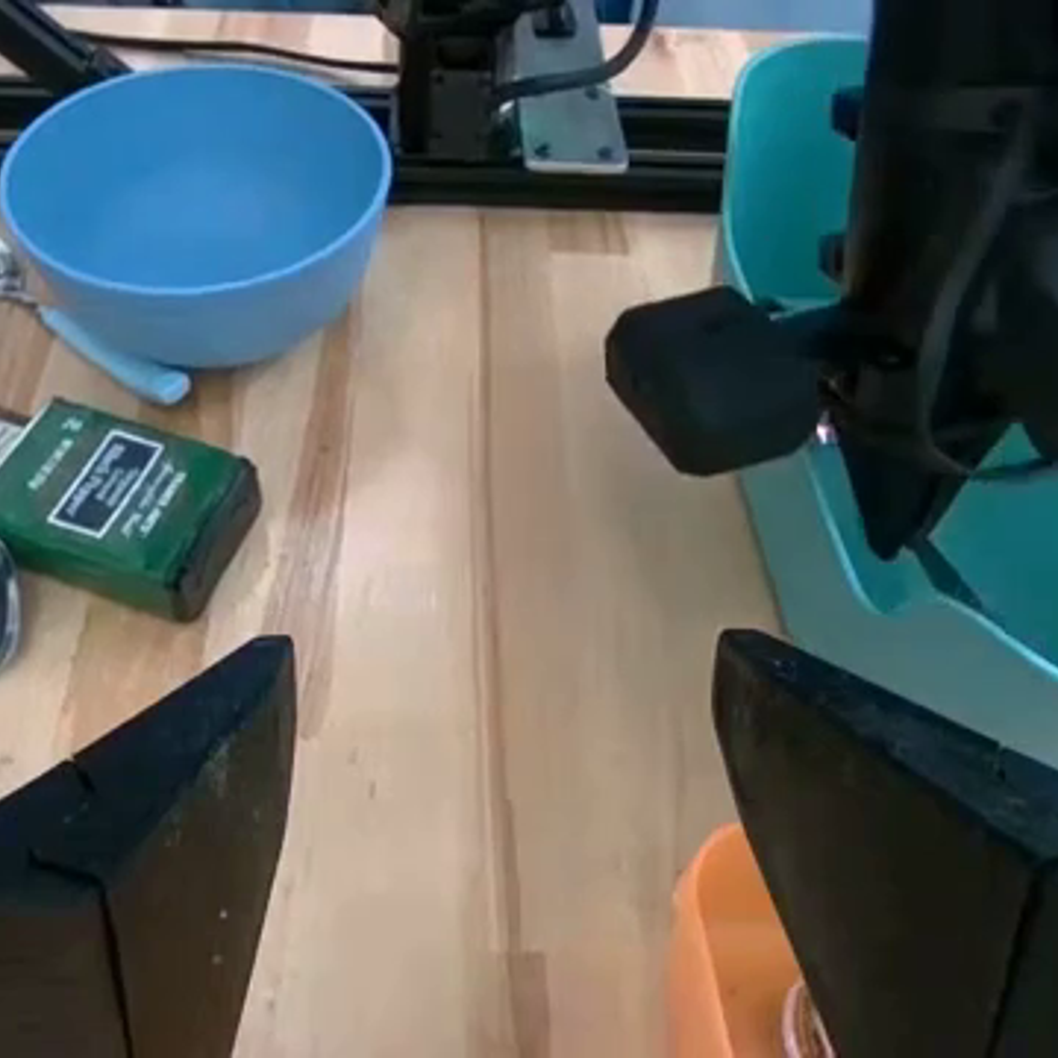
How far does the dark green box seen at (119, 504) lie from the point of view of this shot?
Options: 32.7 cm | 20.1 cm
32.7 cm

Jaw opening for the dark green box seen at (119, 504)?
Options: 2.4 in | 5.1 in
2.4 in

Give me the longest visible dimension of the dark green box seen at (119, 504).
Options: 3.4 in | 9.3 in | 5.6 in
3.4 in

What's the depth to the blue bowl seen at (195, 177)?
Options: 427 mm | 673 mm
427 mm

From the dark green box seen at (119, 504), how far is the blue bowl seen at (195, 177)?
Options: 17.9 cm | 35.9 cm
17.9 cm

